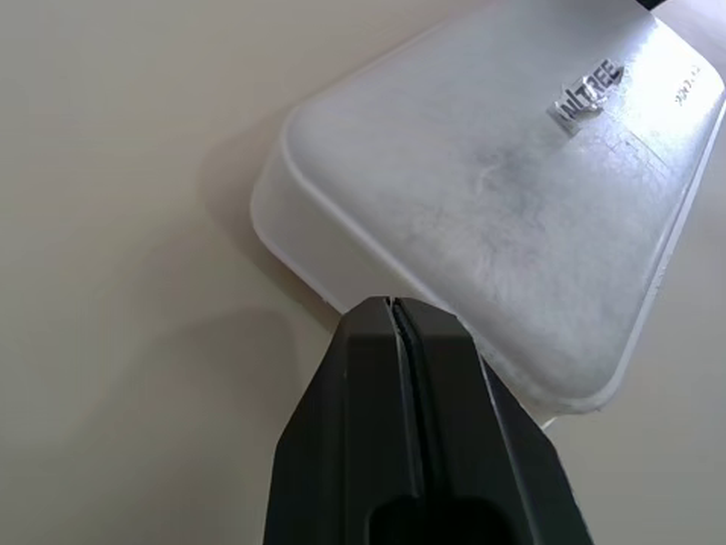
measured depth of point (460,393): 67 mm
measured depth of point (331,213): 115 mm
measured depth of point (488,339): 110 mm
